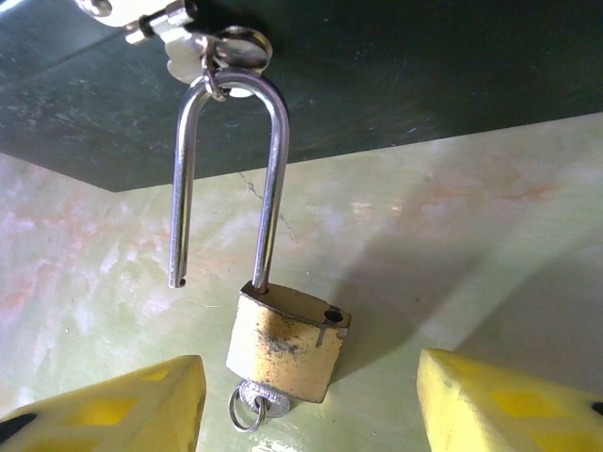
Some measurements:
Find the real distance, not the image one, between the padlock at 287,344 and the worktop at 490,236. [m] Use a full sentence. The distance of the padlock at 287,344 from the worktop at 490,236 is about 0.060 m.
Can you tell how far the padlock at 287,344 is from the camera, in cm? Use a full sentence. The camera is separated from the padlock at 287,344 by 9.1 cm.
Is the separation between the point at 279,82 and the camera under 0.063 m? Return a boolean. false
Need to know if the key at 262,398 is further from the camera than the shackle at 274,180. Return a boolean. true
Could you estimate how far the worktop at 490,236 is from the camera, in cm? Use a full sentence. Looking through the camera, the worktop at 490,236 is about 9.6 cm away.
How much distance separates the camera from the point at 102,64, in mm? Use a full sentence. The z-distance from the camera to the point at 102,64 is 84 mm.
